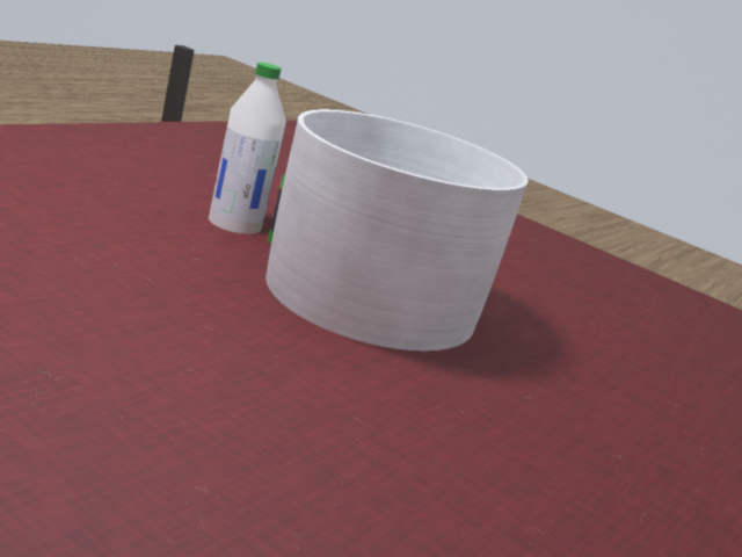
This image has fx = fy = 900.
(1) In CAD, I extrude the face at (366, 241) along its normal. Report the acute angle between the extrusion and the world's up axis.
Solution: ~89 degrees
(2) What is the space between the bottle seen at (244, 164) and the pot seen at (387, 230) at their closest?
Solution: ~6.8 centimeters
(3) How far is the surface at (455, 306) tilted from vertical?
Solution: ~2 degrees
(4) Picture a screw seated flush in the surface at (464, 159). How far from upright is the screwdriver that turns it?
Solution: ~90 degrees
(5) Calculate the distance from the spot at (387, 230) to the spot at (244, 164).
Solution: ~29.2 centimeters
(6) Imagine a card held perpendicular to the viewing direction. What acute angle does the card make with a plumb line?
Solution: ~20 degrees
